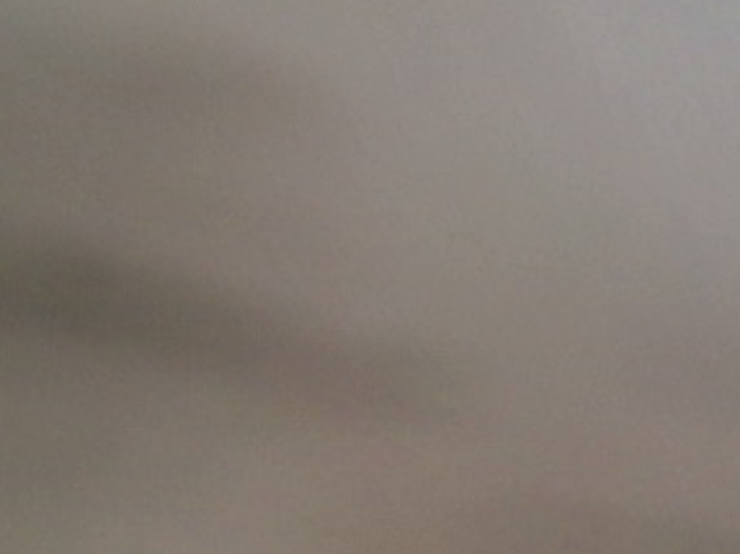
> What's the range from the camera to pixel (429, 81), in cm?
30.8 centimetres
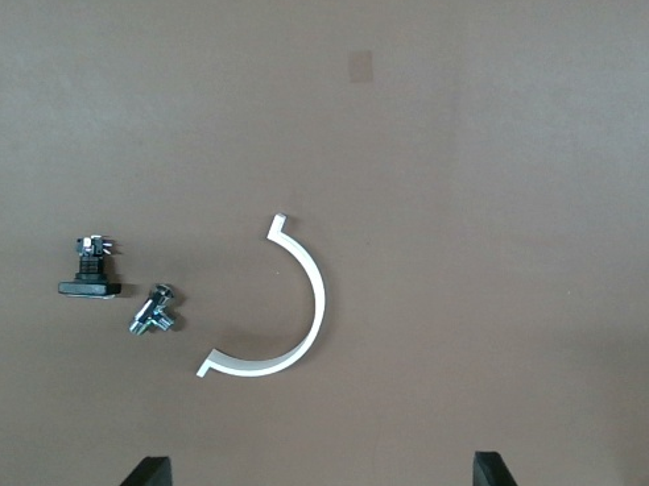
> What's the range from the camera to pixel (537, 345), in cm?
53.0 centimetres
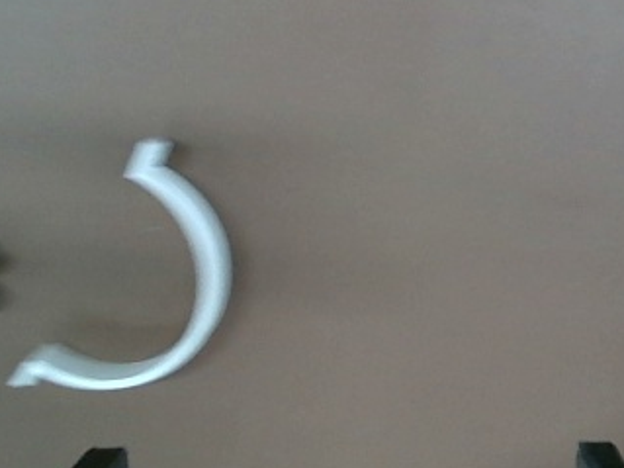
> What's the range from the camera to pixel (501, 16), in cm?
46.2 centimetres
